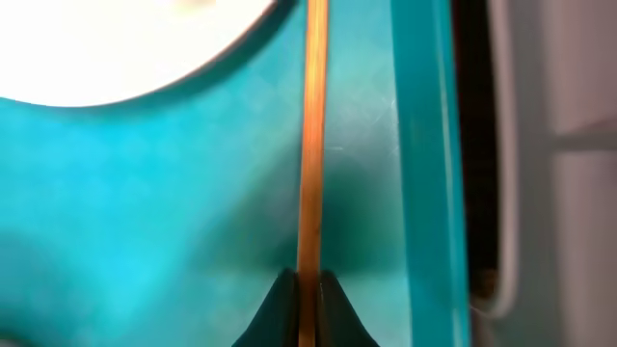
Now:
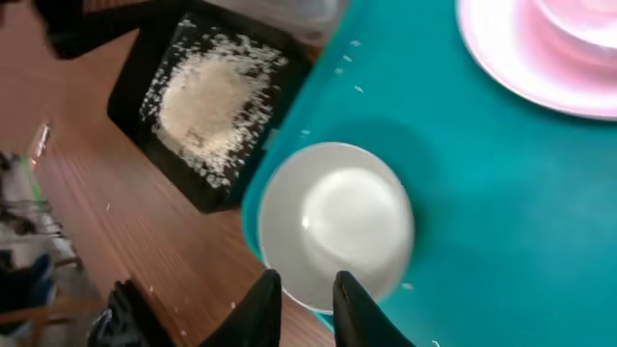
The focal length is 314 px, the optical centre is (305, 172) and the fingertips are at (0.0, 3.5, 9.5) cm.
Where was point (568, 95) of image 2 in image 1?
[103, 70]
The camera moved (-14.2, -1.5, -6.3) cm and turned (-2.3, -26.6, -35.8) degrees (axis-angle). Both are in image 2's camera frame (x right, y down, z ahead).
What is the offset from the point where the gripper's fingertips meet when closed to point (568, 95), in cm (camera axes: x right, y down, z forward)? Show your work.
Same point in image 1: (103, 70)
Lens distortion: small
Corrected for the turn = (103, 70) rotated by (2.3, 26.6, 35.8) degrees = (348, 21)
Shift in x = 348 - 568 = -220 px
Pixels from centre = 348 - 305 = 43 px
Depth = (focal length × move right - pixels from centre × move ahead) / shift = (314 × (-14.2) - 43 × (-6.3)) / (-220) = (-4458.8 - (-270.9)) / (-220) = -4187.9 / (-220) = 19.0 cm
Right of the camera ≈ 16.1 cm
Down from the camera ≈ -4.7 cm
Offset = (right, down, depth) - fingertips = (16.1, -4.7, 19.0) - (0.0, 3.5, 9.5) = (16.1, -8.2, 9.5) cm
Between the fingers? no
